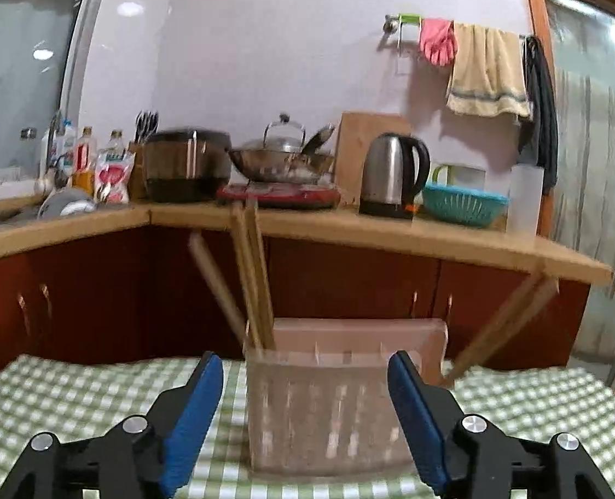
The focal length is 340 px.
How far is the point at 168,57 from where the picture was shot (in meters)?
1.369

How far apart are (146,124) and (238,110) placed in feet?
1.327

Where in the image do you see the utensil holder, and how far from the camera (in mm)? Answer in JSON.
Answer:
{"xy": [325, 414], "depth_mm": 245}

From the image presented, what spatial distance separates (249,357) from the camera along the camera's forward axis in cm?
23.5

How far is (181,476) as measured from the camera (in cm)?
7.0

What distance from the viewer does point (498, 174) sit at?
1046 mm

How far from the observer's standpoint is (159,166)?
36.01 inches

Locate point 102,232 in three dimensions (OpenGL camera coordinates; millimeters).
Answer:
(-467, 48, -667)

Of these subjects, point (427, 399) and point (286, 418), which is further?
point (286, 418)

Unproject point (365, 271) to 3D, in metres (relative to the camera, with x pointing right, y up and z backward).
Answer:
(0.119, -0.045, -0.682)

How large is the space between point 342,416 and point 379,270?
451mm

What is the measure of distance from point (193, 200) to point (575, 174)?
1.550 m

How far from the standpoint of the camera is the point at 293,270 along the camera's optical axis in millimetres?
729

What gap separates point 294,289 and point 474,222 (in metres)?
0.557

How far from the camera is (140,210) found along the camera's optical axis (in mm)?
791

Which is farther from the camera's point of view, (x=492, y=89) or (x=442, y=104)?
(x=442, y=104)

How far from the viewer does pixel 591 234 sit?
3.704ft

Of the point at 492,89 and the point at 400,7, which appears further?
the point at 400,7
